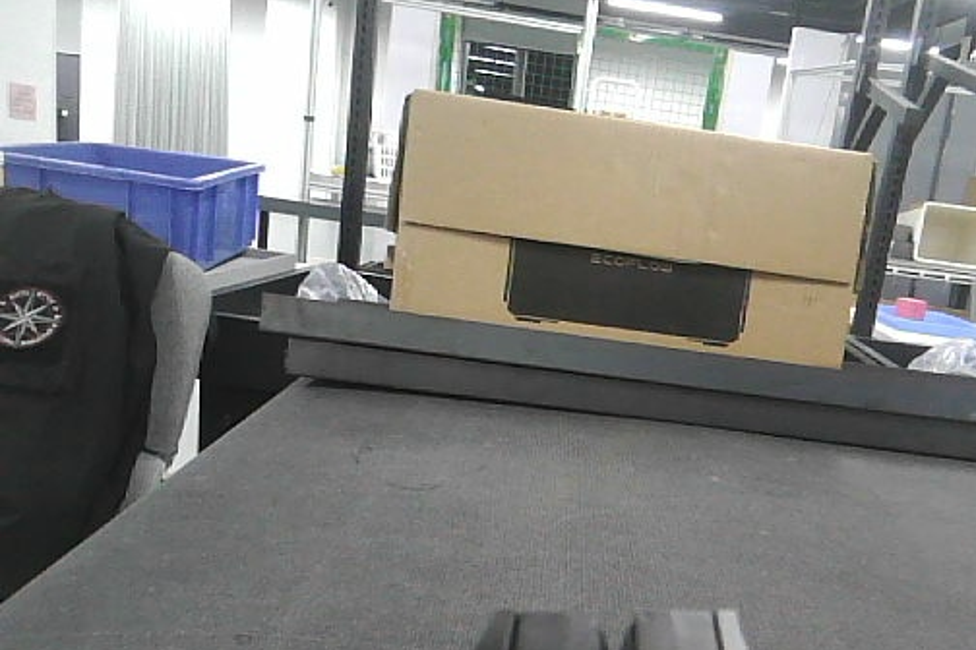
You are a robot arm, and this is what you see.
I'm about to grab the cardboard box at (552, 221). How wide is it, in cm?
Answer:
I'd say 20.7 cm.
